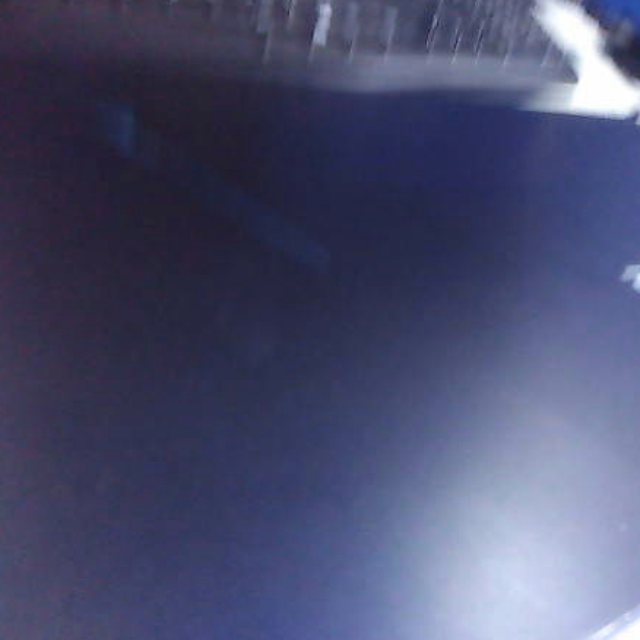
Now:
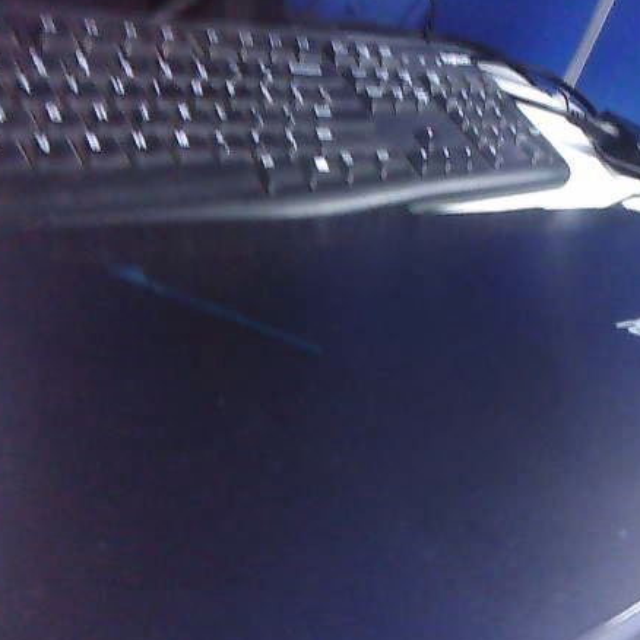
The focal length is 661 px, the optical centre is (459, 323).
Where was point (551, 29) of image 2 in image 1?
out of view
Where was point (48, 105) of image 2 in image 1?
out of view
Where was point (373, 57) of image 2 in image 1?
out of view
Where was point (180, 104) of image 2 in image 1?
out of view
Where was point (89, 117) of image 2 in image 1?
out of view
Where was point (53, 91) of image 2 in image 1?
out of view
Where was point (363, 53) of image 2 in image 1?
out of view
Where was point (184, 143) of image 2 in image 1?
out of view
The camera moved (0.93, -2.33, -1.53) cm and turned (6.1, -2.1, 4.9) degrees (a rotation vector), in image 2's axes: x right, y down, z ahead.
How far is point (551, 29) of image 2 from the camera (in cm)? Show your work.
Match in image 1: out of view, so can't triangulate
Depth ≈ 76.5 cm
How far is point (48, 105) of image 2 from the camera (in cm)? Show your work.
Match in image 1: out of view, so can't triangulate
Depth ≈ 29.0 cm
